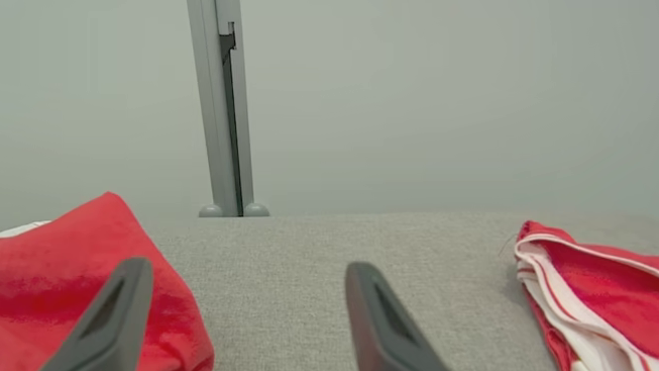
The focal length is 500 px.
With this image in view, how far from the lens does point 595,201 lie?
2.427 feet

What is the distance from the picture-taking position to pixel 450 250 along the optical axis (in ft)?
1.262

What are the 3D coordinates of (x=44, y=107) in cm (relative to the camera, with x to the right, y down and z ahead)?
(-40.6, -11.4, 66.8)

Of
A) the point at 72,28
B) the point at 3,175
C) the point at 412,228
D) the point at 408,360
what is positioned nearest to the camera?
the point at 408,360

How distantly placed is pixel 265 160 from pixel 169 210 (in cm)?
17.1

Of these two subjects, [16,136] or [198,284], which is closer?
[198,284]

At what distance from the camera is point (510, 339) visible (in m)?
0.287

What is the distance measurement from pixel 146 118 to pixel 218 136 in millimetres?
104

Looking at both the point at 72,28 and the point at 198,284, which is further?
the point at 72,28

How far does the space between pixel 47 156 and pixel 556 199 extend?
738mm

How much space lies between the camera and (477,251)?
0.382 m

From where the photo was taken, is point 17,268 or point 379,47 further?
point 379,47

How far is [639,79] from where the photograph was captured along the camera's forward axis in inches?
26.66

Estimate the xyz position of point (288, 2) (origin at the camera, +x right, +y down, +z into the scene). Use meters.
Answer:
(-0.053, -0.221, 0.630)

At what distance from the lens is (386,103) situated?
2.236ft

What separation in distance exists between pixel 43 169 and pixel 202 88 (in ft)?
0.933

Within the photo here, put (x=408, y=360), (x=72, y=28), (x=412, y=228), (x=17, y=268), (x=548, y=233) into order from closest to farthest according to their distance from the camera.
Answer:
(x=408, y=360) < (x=17, y=268) < (x=548, y=233) < (x=412, y=228) < (x=72, y=28)

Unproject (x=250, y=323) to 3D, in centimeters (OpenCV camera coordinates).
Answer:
(-4.7, 8.3, 28.7)

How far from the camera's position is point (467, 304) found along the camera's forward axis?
0.314 meters

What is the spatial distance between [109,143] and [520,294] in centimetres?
58.7

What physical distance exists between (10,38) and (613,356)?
73.9 cm

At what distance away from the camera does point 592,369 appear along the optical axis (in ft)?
0.807

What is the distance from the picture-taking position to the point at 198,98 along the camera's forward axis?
2.206 ft
